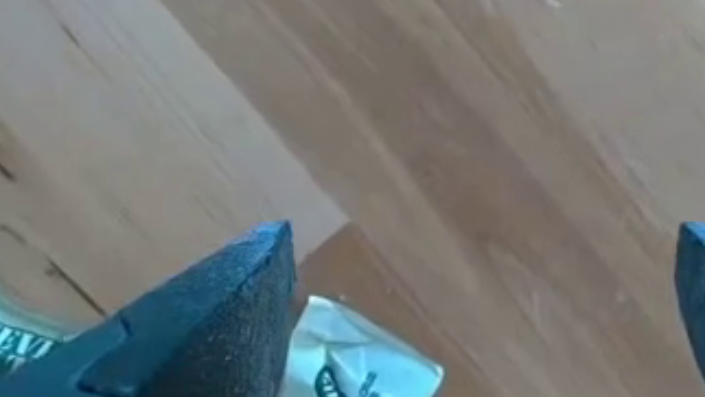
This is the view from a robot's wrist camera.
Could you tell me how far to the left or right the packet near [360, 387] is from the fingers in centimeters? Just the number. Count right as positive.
-2.6
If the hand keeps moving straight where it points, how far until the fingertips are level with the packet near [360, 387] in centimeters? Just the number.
2.9
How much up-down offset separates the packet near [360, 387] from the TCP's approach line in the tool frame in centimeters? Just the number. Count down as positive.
5.1
